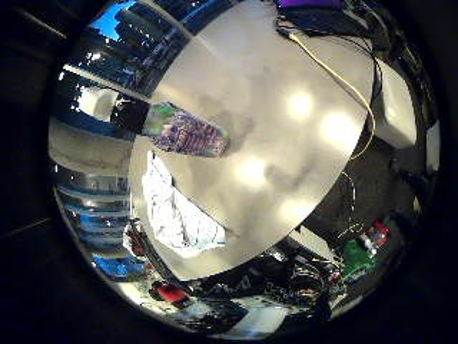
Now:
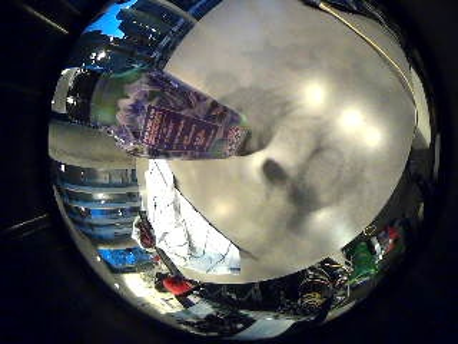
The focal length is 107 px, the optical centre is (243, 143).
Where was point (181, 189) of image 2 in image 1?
[177, 187]
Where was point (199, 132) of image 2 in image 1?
[200, 141]
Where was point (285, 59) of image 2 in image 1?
[254, 91]
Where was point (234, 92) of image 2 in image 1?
[219, 114]
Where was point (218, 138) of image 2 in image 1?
[209, 144]
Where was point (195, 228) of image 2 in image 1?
[189, 219]
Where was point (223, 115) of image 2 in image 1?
[212, 132]
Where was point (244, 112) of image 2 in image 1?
[225, 128]
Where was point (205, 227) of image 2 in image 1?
[197, 215]
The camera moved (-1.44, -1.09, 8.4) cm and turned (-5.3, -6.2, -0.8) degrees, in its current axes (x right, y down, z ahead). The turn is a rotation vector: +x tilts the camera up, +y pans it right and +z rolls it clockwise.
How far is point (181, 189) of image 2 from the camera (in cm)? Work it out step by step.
Match in image 1: (177, 187)
Lens distortion: too large to triangulate
Estimated depth: about 23.5 cm
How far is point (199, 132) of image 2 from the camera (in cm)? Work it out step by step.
Match in image 1: (200, 141)
Lens distortion: small
Corrected for the turn = (200, 141) rotated by (5.3, 6.2, 0.8) degrees = (213, 131)
Disparity in x = 213 - 199 = 14 px
Pixels from centre = 213 - 243 = -30 px
Depth = (focal length * move right - pixels from centre * move ahead) / disparity = (107 * (-1.44) - (-30) * 8.4) / 14 = (-154.08 - (-252)) / 14 = 97.92 / 14 = 7.0 cm
